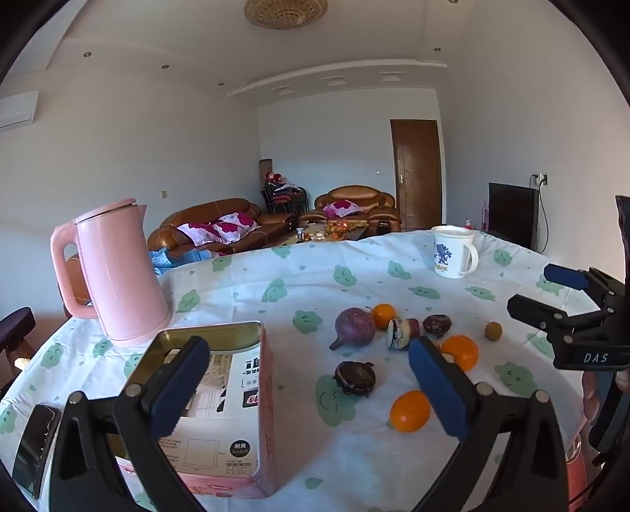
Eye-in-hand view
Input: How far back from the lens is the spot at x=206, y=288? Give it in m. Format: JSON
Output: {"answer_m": 0.45}
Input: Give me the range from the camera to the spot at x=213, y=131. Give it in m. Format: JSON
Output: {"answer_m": 3.13}
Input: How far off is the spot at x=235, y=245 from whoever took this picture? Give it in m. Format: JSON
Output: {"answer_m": 2.48}
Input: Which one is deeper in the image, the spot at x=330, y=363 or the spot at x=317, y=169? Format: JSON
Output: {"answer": "spot at x=317, y=169"}
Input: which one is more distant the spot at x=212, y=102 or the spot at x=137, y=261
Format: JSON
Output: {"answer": "spot at x=212, y=102"}
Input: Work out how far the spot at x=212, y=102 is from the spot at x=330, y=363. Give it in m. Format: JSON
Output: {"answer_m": 4.20}
